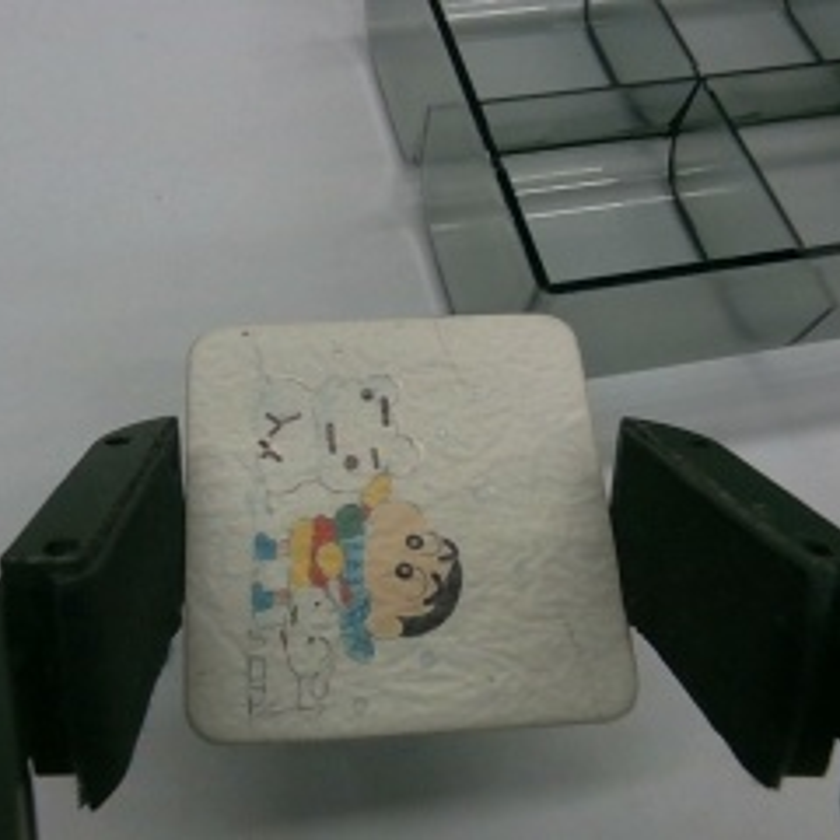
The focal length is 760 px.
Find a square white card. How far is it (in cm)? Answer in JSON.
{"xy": [404, 607], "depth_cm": 8.6}
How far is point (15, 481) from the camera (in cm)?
14.3
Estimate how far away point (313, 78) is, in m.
0.196
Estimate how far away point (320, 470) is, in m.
0.090
